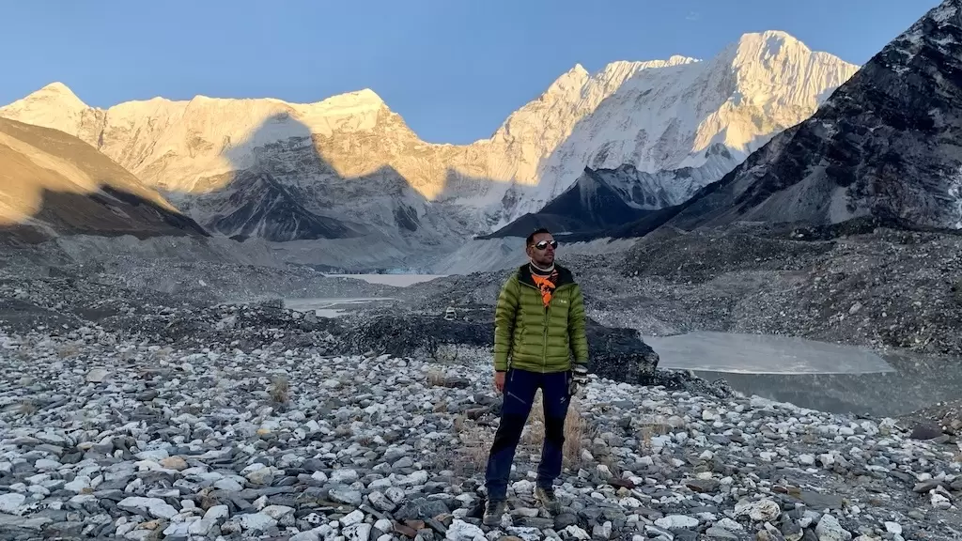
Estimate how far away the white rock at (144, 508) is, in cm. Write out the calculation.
Endpoints: (120, 501), (177, 513)
Actual span: about 37.6 cm
Span in pixels = sqrt((177 - 120)^2 + (513 - 501)^2) = 58 px
Focal length: about 650 px
Distance from the camera = focal length * actual span / span in pixels = 650 * 37.6 / 58 = 421.4 cm
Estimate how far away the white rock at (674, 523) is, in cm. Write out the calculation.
Endpoints: (654, 522), (699, 522)
Actual span: about 31.0 cm
Span in pixels = 699 - 654 = 45 px
Distance from the camera = focal length * actual span / span in pixels = 650 * 31.0 / 45 = 447.8 cm
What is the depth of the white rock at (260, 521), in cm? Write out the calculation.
Endpoints: (239, 521), (276, 521)
Actual span: about 23.3 cm
Span in pixels = 276 - 239 = 37 px
Distance from the camera = focal length * actual span / span in pixels = 650 * 23.3 / 37 = 409.3 cm
